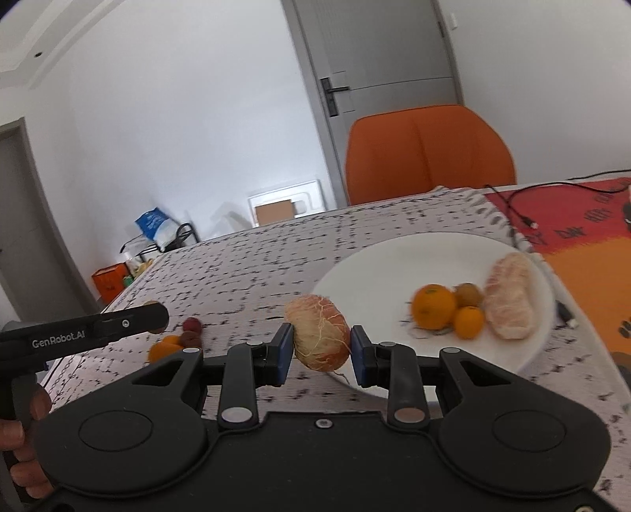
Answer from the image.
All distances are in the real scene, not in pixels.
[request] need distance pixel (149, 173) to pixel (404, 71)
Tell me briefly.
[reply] 1.81 meters
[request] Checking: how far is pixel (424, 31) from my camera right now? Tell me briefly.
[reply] I'd say 1.24 meters.
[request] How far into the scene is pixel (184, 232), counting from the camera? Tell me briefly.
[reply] Maybe 1.89 meters.
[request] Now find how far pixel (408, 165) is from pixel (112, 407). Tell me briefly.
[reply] It comes to 0.80 meters.
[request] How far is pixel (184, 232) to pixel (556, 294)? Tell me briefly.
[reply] It's about 2.07 meters.
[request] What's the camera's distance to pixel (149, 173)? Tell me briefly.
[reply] Close to 1.78 meters.
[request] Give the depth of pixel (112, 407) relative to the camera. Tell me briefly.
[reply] Roughly 0.05 meters from the viewpoint.
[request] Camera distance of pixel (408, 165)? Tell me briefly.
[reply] 0.74 meters, roughly.
